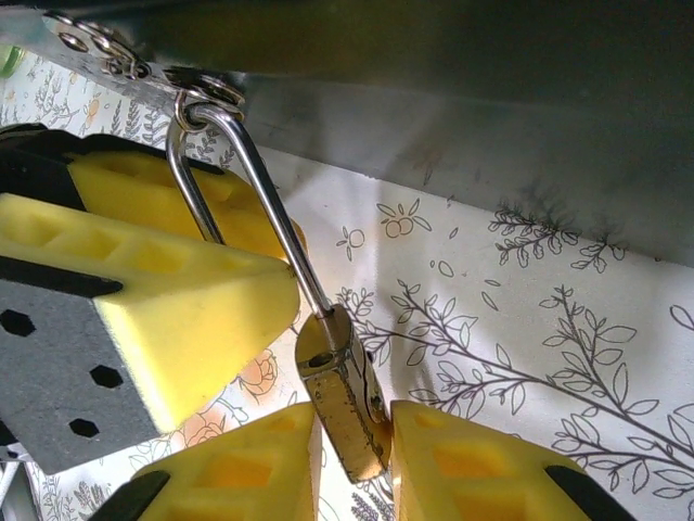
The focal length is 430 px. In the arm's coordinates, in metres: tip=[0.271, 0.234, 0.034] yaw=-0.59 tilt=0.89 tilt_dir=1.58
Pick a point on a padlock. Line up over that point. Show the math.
Padlock: at (344, 403)
Spot straight below the gripper: (355, 421)
Gap right in the image ≈ 0.006 m, ignoring height (the point only appears left of the landing spot because of the viewpoint)
Gap up in the image ≈ 0.005 m
Image right, in the arm's axes = (cos(yaw), sin(yaw)) = (cos(-0.59), sin(-0.59)) = (0.831, -0.556)
Image up, in the arm's axes = (-sin(yaw), cos(yaw)) = (0.556, 0.831)
Move = gap right * image right + gap up * image up = 0.006 * (0.831, -0.556) + 0.005 * (0.556, 0.831) = (0.008, 0.001) m
Target = tip + move = (0.271, 0.234) + (0.008, 0.001) = (0.279, 0.235) m
Distance to move = sqrt(0.008^2 + 0.001^2) = 0.008 m
Lined up already (within 0.02 m)? 0.008 < 0.02, so yes
